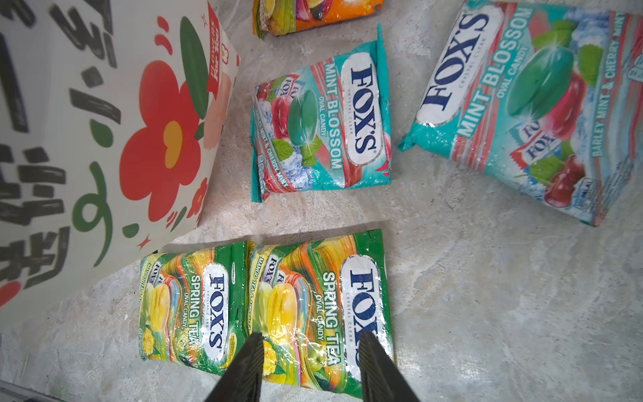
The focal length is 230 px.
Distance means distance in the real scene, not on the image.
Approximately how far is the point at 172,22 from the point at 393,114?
0.19 meters

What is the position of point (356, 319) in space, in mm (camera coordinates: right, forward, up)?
(41, 199, -84)

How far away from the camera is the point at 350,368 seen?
7.62 inches

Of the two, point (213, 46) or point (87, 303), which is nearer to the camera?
point (213, 46)

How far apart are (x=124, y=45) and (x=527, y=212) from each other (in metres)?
0.29

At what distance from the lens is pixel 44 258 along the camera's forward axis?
116 mm

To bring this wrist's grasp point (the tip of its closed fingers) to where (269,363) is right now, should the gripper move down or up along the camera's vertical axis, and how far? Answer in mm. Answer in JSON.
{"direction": "down", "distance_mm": 80}

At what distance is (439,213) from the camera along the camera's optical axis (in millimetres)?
198

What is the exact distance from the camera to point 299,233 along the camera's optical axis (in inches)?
9.71

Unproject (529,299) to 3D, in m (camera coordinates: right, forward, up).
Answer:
(0.166, 0.170, -0.058)

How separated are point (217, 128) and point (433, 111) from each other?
0.21m

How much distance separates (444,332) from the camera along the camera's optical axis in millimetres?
188

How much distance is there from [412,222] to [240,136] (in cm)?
22.5

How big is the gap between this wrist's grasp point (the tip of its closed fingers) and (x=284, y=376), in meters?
0.15

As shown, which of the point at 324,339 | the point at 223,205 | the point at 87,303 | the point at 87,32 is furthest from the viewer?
the point at 87,303

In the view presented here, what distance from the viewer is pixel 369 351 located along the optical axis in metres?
0.08

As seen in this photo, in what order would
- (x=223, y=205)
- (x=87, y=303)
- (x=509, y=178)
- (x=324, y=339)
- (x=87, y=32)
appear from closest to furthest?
(x=87, y=32) < (x=509, y=178) < (x=324, y=339) < (x=223, y=205) < (x=87, y=303)

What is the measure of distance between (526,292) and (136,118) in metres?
0.30

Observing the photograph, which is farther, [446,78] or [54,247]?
[446,78]

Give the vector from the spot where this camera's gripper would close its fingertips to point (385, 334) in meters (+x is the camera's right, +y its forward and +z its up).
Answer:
(0.066, 0.096, -0.043)

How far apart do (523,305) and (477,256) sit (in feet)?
0.14

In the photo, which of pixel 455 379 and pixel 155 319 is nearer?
pixel 455 379

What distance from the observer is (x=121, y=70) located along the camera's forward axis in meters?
0.13

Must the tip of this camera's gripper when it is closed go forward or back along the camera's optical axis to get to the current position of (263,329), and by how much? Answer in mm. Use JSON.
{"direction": "forward", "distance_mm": 123}

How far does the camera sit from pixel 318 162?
0.704 feet

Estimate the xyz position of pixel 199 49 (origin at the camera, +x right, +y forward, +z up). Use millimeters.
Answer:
(-89, 182, 127)

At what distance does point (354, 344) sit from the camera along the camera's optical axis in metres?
0.20
